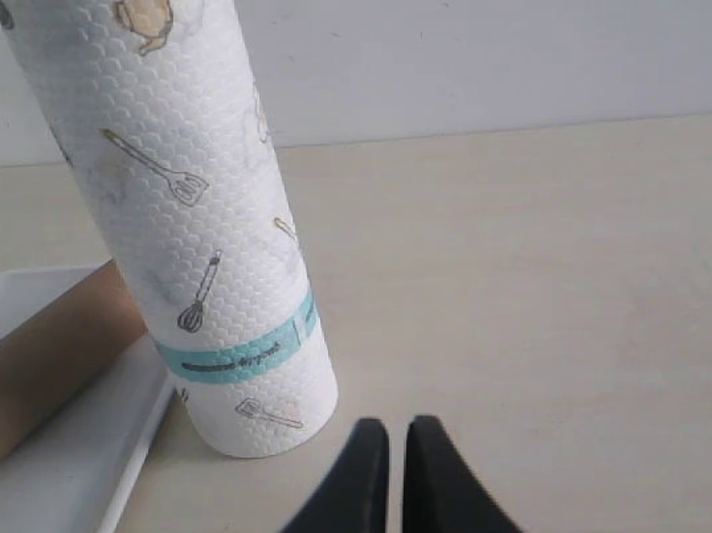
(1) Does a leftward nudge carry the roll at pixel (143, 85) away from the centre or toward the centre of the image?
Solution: away from the centre
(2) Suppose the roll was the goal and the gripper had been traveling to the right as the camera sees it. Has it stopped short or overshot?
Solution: overshot
